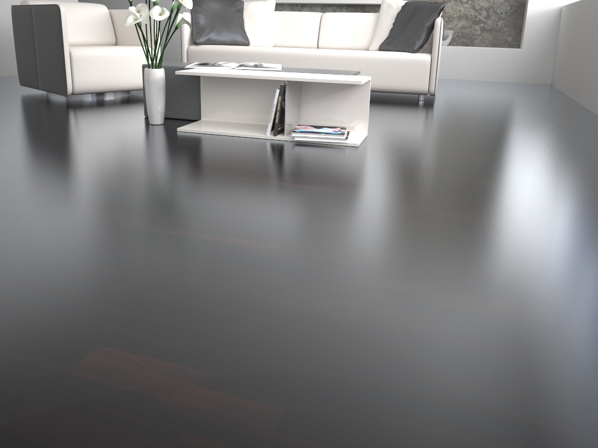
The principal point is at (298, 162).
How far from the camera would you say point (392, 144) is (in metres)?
2.54

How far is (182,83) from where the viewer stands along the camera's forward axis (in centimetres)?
300

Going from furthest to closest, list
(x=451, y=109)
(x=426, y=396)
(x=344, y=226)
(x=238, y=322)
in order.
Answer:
(x=451, y=109)
(x=344, y=226)
(x=238, y=322)
(x=426, y=396)

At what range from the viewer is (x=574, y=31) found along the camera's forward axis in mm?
4886

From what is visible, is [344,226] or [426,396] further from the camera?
[344,226]

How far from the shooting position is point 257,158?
2208 mm

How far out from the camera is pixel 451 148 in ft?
8.20

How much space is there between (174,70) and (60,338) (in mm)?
2271

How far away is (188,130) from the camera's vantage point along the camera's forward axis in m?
2.70

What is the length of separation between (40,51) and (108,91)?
1.78 feet

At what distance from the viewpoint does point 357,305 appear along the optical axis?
3.43 ft

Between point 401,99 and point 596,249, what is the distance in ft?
9.86

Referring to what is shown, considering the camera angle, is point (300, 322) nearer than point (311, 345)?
No

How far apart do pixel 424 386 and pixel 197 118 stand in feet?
7.99

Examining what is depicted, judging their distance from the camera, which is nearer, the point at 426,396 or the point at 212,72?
the point at 426,396

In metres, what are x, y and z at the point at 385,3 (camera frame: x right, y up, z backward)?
(0.78, 1.43, -4.65)

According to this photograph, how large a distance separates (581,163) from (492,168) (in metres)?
0.46

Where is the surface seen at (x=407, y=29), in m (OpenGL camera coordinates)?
(0.90, 1.10, -4.25)

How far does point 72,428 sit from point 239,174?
130 cm

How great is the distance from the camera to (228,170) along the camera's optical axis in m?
2.01

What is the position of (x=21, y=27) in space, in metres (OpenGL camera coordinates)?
(-2.08, 1.01, -3.84)

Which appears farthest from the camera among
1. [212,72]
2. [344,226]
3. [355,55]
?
[355,55]

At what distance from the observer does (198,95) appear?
9.81 ft
